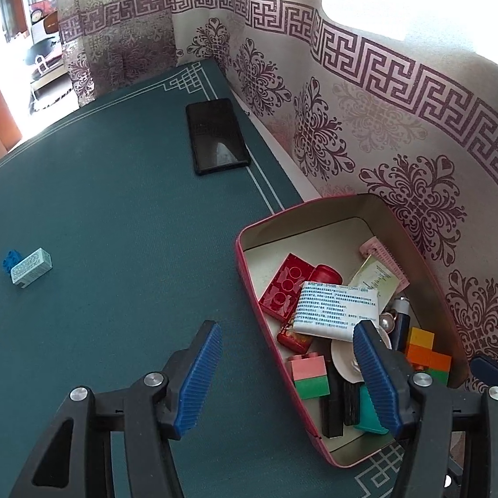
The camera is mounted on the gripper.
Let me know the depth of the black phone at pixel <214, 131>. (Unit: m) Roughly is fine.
Looks like 0.36 meters.
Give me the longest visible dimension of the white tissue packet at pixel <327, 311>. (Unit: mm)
close to 72 millimeters
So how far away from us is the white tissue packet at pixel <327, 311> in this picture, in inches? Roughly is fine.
It's 9 inches away.
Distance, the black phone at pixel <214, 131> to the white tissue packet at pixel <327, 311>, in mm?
Around 306 millimeters, point to point.
